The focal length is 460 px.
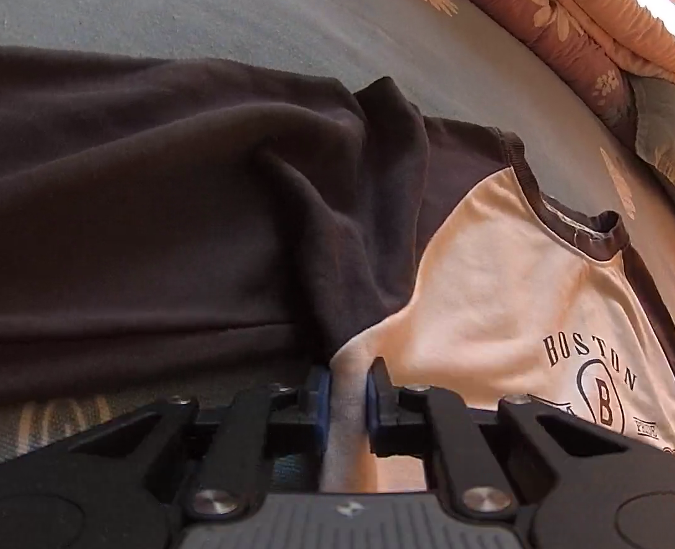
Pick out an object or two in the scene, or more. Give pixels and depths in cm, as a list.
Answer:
- cream raglan shirt [510,298]: 24.9 cm
- dark sleeve [75,211]: 12.0 cm

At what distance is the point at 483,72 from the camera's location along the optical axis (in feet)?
1.414

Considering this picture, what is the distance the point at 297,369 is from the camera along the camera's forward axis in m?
0.156

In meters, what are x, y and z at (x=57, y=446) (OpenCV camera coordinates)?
(-0.050, 0.031, 0.068)

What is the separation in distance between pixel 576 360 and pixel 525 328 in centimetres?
5.4

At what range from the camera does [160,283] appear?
0.445 feet

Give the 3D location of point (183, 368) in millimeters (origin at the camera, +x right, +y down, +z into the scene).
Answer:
(-45, 28, 129)

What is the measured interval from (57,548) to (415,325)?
0.519 feet

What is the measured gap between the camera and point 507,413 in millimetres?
88

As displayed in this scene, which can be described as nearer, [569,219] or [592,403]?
[592,403]

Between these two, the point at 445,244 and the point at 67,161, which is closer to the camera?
the point at 67,161

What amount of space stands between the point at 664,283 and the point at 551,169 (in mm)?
253

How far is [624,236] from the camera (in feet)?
1.246

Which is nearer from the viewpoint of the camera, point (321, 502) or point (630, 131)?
point (321, 502)

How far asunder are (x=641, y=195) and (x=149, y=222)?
74.6 centimetres

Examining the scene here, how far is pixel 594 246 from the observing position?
1.140ft

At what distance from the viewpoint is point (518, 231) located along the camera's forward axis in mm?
292

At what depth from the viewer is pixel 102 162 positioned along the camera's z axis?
125 millimetres
